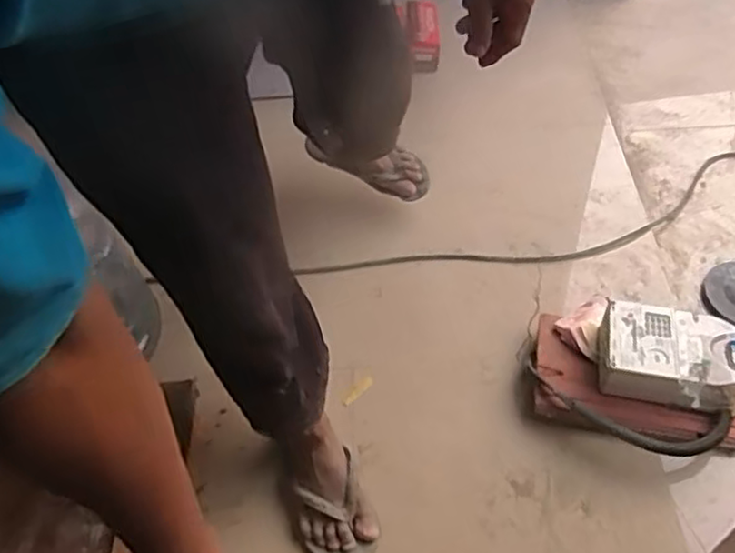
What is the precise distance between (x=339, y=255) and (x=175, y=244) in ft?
1.938

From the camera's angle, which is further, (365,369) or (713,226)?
(713,226)

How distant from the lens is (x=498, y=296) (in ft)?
3.955

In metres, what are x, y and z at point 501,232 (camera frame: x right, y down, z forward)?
(0.261, -0.085, 1.277)

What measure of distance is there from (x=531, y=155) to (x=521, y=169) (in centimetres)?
4.0

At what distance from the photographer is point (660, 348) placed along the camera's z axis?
981 mm

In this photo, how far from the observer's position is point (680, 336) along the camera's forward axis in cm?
100.0

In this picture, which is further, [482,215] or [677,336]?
[482,215]

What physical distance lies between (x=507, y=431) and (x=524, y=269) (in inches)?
12.23

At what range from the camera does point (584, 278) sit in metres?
1.196

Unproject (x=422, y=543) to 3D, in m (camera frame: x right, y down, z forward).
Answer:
(0.083, 0.381, 0.989)

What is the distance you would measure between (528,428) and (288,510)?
0.380 metres

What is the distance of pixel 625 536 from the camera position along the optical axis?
927 millimetres

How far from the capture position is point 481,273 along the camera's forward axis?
1.235 metres

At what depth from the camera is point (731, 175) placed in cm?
133.2

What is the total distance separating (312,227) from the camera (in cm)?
127.1

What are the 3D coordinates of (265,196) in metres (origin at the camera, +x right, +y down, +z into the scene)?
(-0.100, -0.081, 0.688)

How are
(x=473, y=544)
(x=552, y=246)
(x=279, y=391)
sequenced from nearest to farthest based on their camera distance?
(x=279, y=391) → (x=473, y=544) → (x=552, y=246)

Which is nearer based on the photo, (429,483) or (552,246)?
(429,483)

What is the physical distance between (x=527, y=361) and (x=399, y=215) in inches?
15.40

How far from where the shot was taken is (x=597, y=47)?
162.6 centimetres

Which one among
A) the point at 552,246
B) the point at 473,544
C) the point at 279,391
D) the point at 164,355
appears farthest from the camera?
the point at 552,246

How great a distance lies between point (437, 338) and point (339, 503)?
0.333 metres
